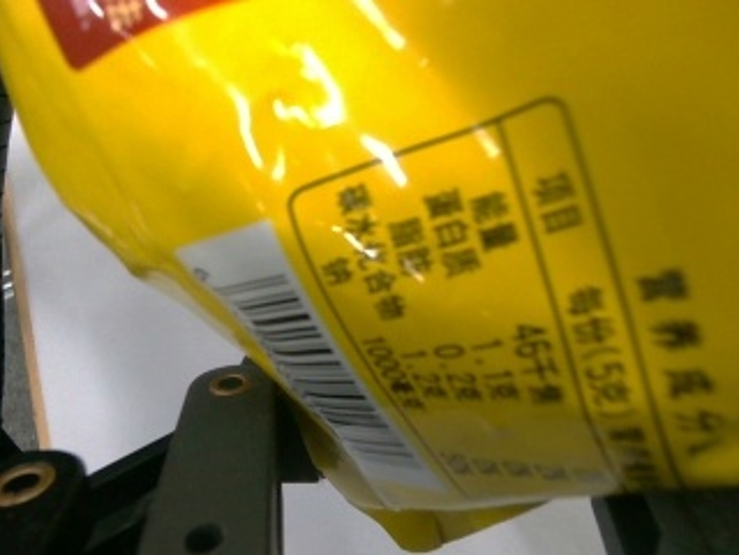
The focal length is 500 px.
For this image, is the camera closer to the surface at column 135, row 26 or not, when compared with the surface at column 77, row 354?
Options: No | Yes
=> Yes
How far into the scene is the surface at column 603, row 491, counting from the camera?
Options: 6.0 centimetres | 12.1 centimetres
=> 6.0 centimetres
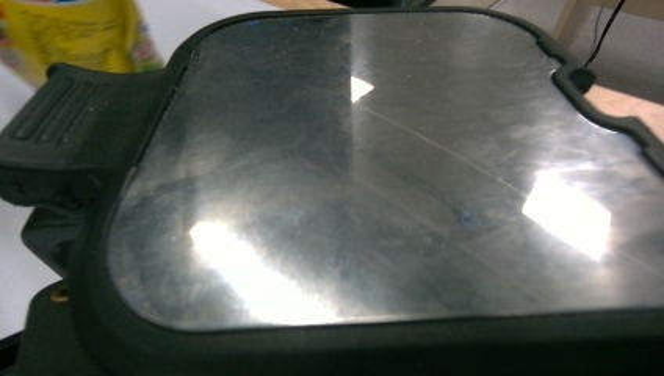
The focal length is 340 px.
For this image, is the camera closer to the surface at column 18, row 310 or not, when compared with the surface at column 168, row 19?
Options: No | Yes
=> Yes
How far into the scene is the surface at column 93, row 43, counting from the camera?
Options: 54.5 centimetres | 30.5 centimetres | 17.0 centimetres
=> 17.0 centimetres
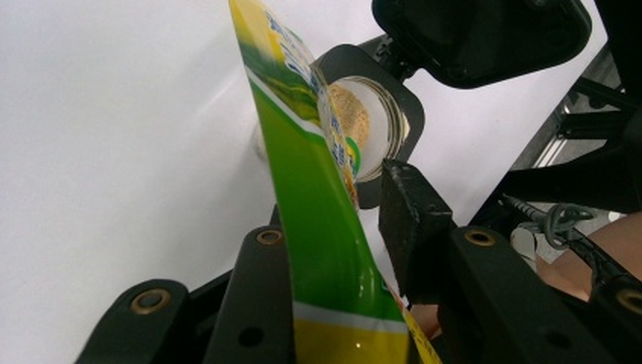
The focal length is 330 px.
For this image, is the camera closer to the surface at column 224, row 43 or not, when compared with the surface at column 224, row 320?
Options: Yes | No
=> No
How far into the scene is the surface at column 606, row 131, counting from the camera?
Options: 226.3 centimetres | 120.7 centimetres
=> 120.7 centimetres
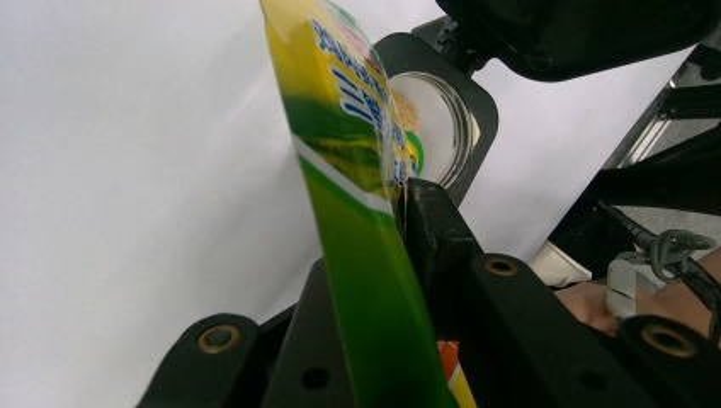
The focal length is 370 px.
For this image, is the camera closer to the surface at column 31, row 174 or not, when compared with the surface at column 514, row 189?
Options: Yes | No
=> Yes
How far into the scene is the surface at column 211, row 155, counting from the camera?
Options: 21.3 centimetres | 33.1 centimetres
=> 21.3 centimetres
